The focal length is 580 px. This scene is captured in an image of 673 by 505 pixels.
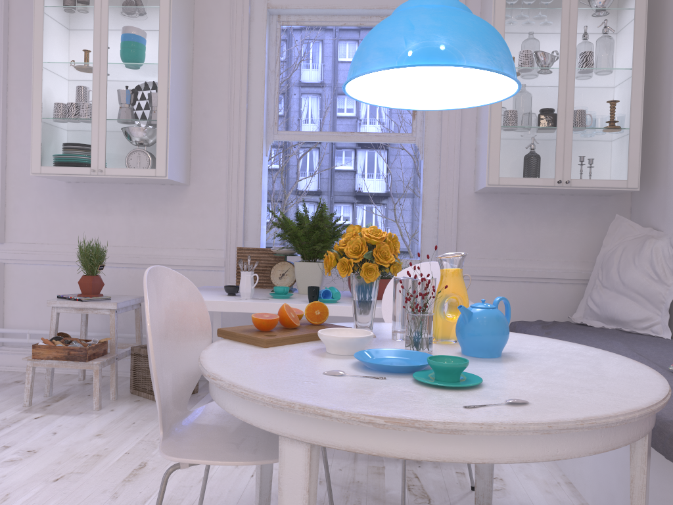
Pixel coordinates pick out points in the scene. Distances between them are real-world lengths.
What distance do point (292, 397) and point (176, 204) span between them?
9.44ft

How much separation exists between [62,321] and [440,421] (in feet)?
11.3

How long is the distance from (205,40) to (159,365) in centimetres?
279

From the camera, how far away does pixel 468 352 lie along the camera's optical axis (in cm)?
152

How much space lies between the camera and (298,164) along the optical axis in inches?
213

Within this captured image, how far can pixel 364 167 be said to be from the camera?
22.9ft

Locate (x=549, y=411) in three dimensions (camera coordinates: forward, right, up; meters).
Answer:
(1.04, 0.38, -0.28)

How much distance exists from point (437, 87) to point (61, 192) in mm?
2727

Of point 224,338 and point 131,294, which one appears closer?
point 224,338

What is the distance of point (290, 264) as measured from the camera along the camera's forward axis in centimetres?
325

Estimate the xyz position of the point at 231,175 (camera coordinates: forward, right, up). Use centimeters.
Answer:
(370, -67, 49)

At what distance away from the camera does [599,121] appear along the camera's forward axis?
3.16 meters

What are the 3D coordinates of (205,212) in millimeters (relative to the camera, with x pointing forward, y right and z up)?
(3726, -838, 258)

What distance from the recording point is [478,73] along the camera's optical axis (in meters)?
2.04

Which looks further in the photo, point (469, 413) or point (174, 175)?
point (174, 175)

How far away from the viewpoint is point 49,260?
3.78 metres

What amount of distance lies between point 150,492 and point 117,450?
48 centimetres

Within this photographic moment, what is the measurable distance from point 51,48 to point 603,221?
3420 millimetres

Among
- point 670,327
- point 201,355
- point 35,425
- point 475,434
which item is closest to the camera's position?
point 475,434

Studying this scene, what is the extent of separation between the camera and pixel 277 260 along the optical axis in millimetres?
3390

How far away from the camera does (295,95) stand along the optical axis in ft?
12.5

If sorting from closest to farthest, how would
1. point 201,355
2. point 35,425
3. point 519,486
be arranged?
point 201,355 < point 519,486 < point 35,425
